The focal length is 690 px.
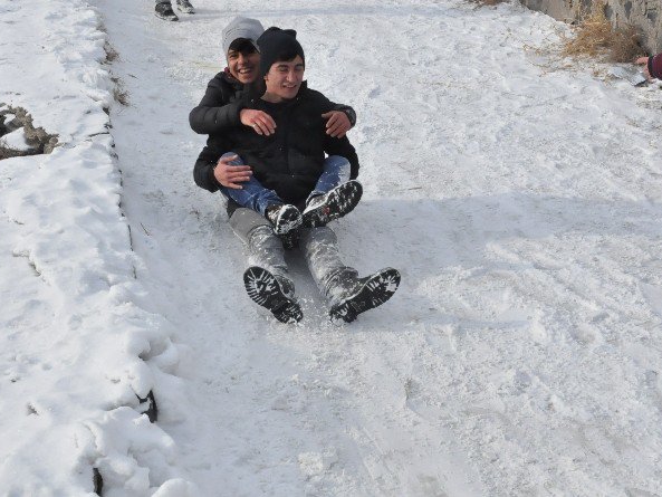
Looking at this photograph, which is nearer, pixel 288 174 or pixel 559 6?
pixel 288 174

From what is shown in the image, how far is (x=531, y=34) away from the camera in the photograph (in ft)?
21.3

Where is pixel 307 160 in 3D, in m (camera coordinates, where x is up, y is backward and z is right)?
(0.46, -3.58, -0.12)

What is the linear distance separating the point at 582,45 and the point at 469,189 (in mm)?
2617

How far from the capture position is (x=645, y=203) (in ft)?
12.9

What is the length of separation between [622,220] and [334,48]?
3.42 m

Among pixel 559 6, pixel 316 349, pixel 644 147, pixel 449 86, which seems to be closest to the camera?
pixel 316 349

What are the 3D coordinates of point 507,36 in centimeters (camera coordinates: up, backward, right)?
(198, -647, 165)

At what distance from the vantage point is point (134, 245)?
11.0 ft

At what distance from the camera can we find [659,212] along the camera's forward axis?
12.6ft

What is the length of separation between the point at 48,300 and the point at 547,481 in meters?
1.98

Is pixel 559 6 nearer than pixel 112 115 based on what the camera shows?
No

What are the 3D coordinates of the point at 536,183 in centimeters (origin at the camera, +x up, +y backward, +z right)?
(39, -420, 125)

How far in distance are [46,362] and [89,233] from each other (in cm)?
94

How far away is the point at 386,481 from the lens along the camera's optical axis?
7.47ft

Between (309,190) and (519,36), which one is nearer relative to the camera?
(309,190)

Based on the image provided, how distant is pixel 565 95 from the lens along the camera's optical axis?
5.30m

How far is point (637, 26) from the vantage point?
5731 mm

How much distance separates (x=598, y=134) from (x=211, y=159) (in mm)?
2684

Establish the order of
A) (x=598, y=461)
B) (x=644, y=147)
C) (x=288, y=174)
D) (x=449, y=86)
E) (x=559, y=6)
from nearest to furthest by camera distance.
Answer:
(x=598, y=461) → (x=288, y=174) → (x=644, y=147) → (x=449, y=86) → (x=559, y=6)

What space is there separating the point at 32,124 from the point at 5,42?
1.78 metres

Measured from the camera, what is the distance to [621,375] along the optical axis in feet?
8.90

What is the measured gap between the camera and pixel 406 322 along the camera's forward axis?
304cm
